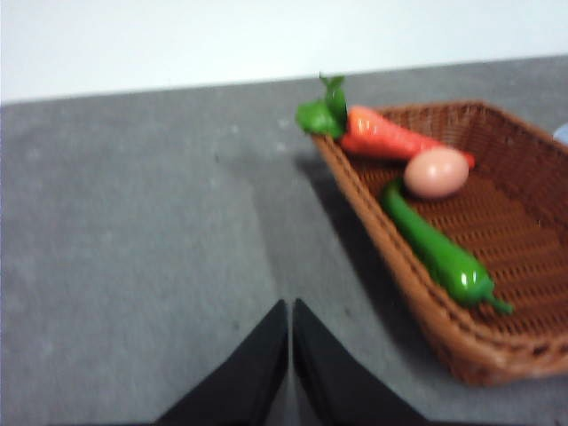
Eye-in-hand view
Estimate the distance from the camera to the basket at pixel [462, 342]. No need to be exact.
Answer:
approximately 179 mm
Guess how far the egg at pixel [435, 172] is from the lens. No need to be exact.
Answer:
approximately 346 mm
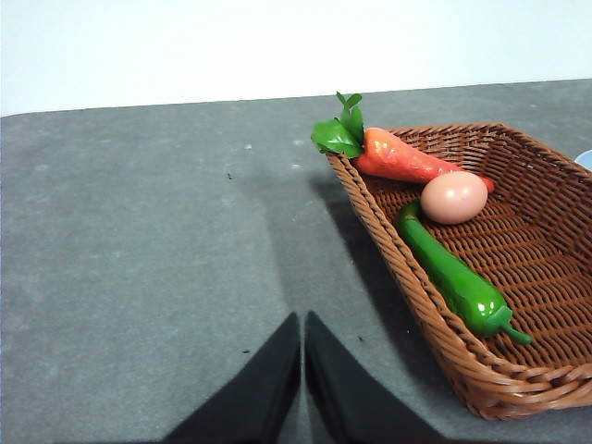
Estimate the distance from the camera to the green pepper at pixel [454, 274]. No need to be exact.
Answer:
approximately 275 mm
Guess how far the basket at pixel [445, 314] is from the lens. No need to be exact.
Answer:
approximately 209 mm
